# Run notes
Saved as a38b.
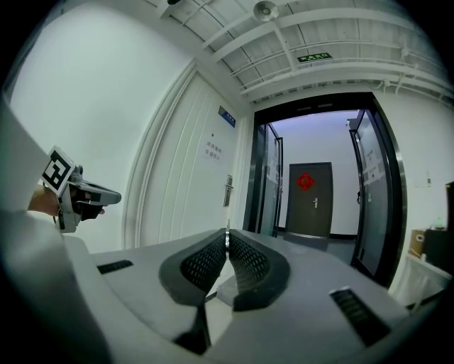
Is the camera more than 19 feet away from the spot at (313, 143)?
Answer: No
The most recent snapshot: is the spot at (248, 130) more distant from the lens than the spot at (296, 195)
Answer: No
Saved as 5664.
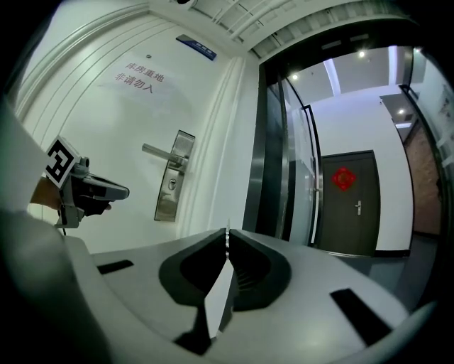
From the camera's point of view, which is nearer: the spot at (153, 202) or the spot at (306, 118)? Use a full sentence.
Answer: Looking at the spot at (153, 202) and the spot at (306, 118), what sits nearer the lens is the spot at (153, 202).
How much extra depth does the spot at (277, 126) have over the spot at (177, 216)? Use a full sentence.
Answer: The spot at (277, 126) sits deeper in the scene than the spot at (177, 216), by 1.0 feet.
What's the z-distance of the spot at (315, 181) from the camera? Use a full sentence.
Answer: Seen from the camera, the spot at (315, 181) lies at a depth of 3.0 feet.
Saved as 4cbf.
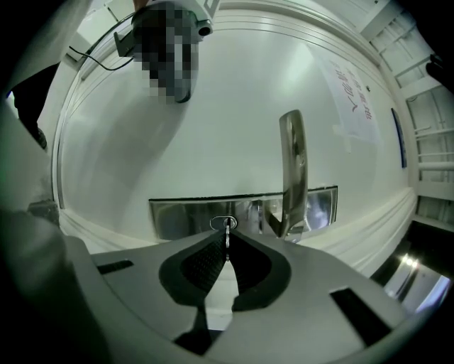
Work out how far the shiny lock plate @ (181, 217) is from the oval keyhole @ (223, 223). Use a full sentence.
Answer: As the crow flies, the shiny lock plate @ (181, 217) to the oval keyhole @ (223, 223) is 0.2 feet.
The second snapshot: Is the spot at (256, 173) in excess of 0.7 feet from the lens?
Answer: Yes
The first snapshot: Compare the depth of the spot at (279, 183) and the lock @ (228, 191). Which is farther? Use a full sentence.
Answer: Checking the spot at (279, 183) against the lock @ (228, 191), the farther from the camera turns out to be the spot at (279, 183).
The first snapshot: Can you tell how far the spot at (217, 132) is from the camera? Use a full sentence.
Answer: The distance from the camera to the spot at (217, 132) comes out to 3.3 feet.
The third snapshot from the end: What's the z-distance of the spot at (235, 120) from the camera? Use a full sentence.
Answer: The camera sees the spot at (235, 120) at a depth of 4.0 feet.
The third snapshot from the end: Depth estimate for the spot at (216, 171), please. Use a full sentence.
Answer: Looking through the camera, the spot at (216, 171) is about 3.2 feet away.
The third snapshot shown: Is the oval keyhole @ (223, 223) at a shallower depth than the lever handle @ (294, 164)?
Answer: No
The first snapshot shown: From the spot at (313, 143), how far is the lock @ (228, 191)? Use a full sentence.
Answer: As the crow flies, the spot at (313, 143) to the lock @ (228, 191) is 12.4 feet.
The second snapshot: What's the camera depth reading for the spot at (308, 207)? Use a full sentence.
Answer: Along the camera's viewing axis, the spot at (308, 207) is 2.5 feet out.
